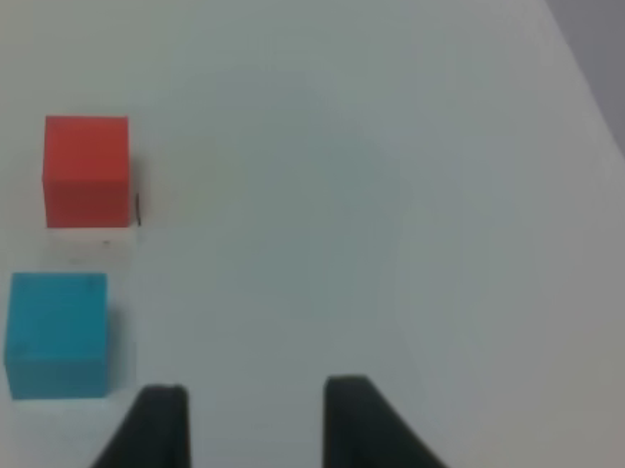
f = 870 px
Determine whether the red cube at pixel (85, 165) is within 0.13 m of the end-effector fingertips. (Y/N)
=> N
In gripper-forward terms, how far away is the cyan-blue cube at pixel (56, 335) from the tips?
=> around 211 mm
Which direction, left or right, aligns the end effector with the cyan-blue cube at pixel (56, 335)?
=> left
